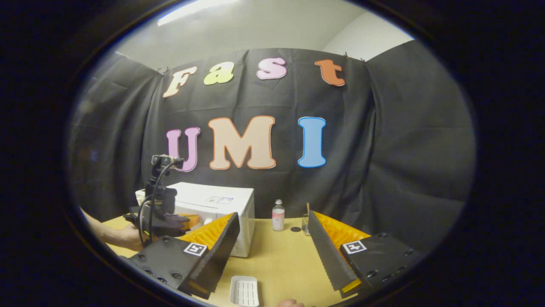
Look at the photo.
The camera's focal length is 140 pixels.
Prompt: Is the surface at <291, 127> less than 10 inches out from the lens? Answer yes or no.
Response: no

Prompt: Find the wooden table and give the pixel. Not visible? Then just say skip.
Response: <281, 259>

Prompt: What's the distance from my viewpoint to the surface at <304, 179> in inches? No need to be exact. Just the number.
Response: 29

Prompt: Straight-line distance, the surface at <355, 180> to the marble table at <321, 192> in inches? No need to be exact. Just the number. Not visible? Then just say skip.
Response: skip

Prompt: Give the range difference of the surface at <292, 172> relative to the small bottle at <278, 215>. Report lengths in inches. No need to be exact. Just the number. Not visible? Then just say skip.
Response: 5

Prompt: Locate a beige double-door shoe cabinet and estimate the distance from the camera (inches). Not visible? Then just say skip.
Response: skip

